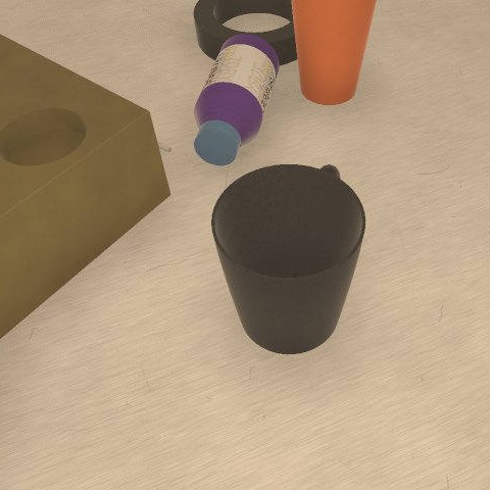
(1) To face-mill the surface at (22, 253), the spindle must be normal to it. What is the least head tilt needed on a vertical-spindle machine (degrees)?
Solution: 90 deg
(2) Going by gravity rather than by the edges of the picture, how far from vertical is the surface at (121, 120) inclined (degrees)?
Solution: 90 deg
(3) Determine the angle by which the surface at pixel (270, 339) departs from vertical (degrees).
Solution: 6 deg
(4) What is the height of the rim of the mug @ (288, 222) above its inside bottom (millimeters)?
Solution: 80 mm
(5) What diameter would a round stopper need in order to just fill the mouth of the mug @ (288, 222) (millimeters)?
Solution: 70 mm
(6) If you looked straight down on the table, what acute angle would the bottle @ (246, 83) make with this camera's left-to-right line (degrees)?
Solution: 77 deg
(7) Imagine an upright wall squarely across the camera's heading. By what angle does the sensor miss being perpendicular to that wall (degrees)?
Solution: 39 deg
